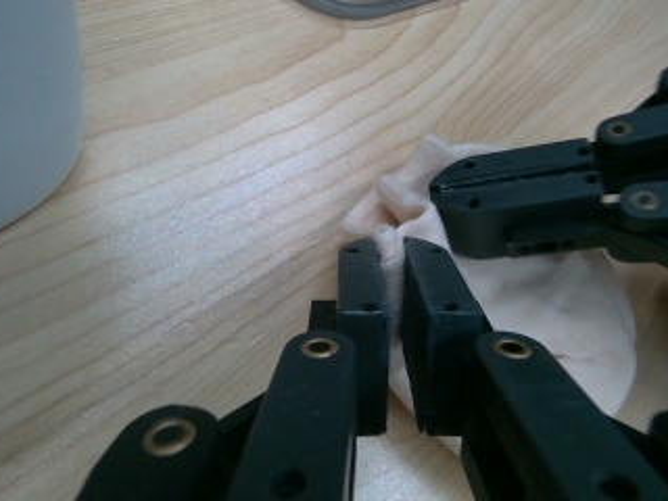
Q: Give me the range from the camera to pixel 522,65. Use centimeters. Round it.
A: 22 cm
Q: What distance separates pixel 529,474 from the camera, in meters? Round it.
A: 0.05 m
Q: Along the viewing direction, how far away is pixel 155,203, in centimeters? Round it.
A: 12 cm
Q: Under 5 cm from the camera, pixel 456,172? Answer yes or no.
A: No
